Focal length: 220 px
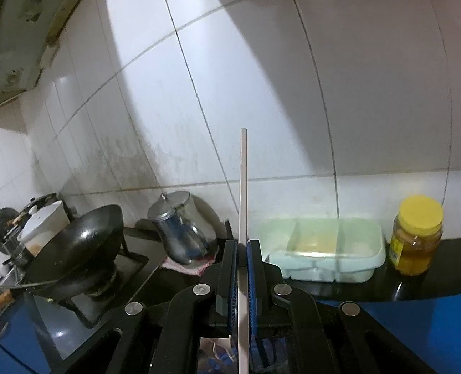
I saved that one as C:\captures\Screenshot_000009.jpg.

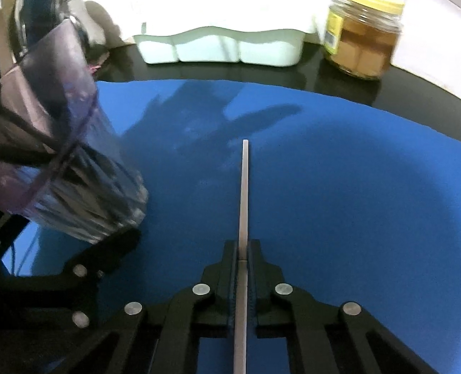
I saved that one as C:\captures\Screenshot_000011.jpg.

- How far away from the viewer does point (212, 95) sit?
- 7.8 inches
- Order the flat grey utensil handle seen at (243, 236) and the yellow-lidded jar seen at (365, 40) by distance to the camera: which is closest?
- The flat grey utensil handle
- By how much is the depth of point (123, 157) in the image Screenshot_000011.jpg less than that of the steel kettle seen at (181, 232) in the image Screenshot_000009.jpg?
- 11.1 inches
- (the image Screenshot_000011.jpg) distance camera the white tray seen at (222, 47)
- 8.1 inches
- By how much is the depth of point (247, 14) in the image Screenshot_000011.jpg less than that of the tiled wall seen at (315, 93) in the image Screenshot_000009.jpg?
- 4.1 inches
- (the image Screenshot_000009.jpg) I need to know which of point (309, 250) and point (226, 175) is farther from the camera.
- Point (226, 175)
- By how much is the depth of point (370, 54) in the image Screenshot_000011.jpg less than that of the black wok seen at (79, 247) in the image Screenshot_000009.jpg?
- 12.8 inches
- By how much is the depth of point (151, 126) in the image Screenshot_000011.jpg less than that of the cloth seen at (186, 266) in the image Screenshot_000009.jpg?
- 10.0 inches
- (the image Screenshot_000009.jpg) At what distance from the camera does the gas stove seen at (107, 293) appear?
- 17.0 inches
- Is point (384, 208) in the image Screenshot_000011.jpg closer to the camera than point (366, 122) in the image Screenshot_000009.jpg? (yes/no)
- Yes
